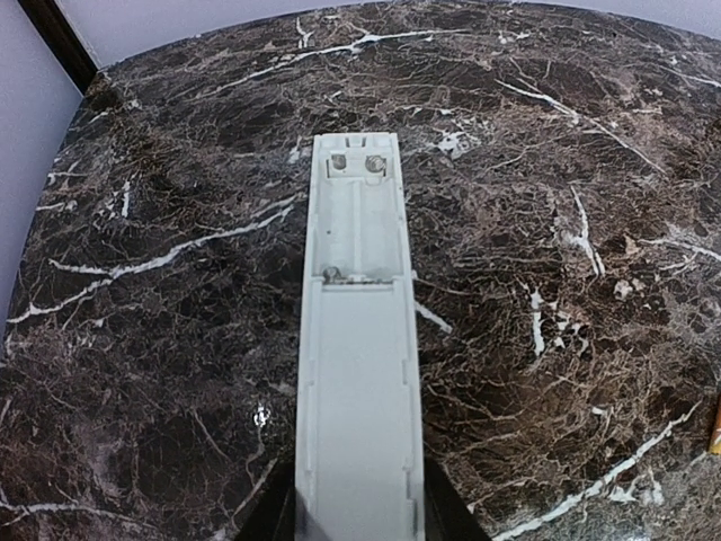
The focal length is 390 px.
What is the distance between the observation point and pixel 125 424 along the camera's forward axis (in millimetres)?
207

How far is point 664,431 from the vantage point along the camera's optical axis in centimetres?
17.0

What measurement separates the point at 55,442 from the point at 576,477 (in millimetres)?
340

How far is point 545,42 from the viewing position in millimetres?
322

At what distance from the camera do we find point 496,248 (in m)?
0.232

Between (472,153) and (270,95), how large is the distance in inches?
7.13

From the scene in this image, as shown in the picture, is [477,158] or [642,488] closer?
[642,488]

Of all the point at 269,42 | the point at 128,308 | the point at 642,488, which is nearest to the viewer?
the point at 642,488

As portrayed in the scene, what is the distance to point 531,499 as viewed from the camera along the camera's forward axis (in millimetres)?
169

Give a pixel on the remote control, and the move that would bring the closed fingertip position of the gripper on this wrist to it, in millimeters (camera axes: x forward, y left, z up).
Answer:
[358, 373], offset (-4, 1, 30)

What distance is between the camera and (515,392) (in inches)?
7.67

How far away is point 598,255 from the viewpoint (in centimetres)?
22.2

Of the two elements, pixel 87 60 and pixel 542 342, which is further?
pixel 87 60

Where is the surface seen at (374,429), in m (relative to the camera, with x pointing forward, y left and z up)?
(0.081, -0.005, -0.035)

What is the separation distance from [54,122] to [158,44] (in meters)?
0.172

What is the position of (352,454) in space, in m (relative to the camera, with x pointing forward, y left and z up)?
(0.079, 0.000, -0.040)

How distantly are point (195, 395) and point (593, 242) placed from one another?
0.274 meters

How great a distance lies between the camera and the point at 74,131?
34.1 centimetres
